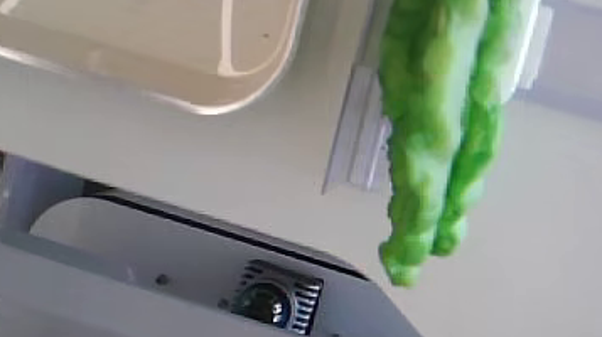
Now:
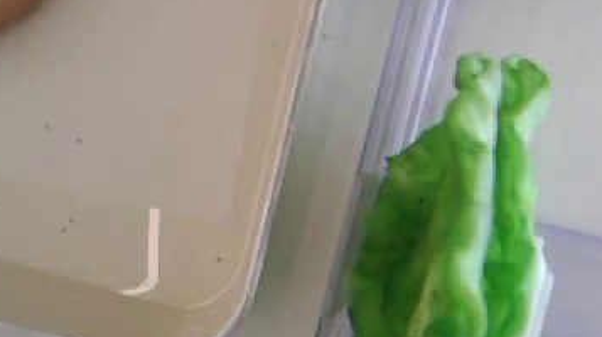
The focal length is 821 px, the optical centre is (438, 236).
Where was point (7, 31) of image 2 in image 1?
out of view
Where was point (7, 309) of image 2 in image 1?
[86, 67]
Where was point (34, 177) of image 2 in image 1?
out of view
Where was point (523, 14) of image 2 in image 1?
out of view
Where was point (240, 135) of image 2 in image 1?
out of view
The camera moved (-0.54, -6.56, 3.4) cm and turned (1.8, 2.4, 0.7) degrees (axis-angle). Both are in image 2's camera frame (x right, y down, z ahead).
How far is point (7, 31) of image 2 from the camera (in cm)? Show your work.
Match in image 1: out of view, so can't triangulate
Depth by eye ≈ 24.2 cm
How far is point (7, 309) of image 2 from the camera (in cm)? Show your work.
Match in image 1: (86, 67)
Lens distortion: small
Corrected for the turn = (86, 67) rotated by (-1.8, -2.4, -0.7) degrees = (45, 95)
Shift in y = 95 - 309 = -214 px
Pixels from centre = 95 - 236 = -141 px
Depth = (focal length * move down - pixels from centre * move ahead) / shift = (821 * (-6.56) - (-141) * 3.4) / (-214) = (-5385.76 - (-479.4)) / (-214) = -4906.36 / (-214) = 22.9 cm
